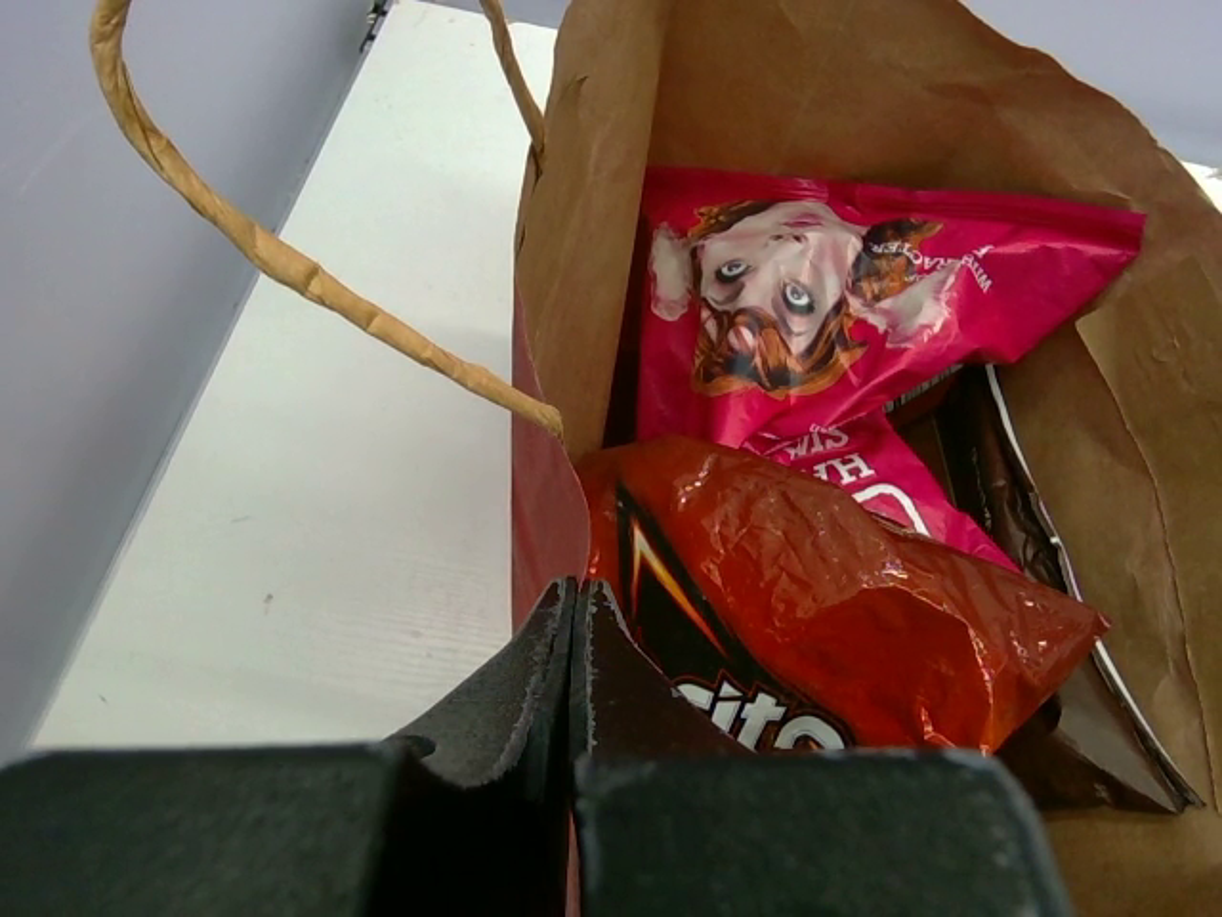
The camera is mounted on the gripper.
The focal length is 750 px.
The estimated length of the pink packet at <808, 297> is 13.5 cm.
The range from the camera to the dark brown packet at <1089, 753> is 21.7 cm.
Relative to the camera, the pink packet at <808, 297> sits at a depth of 24.9 cm.
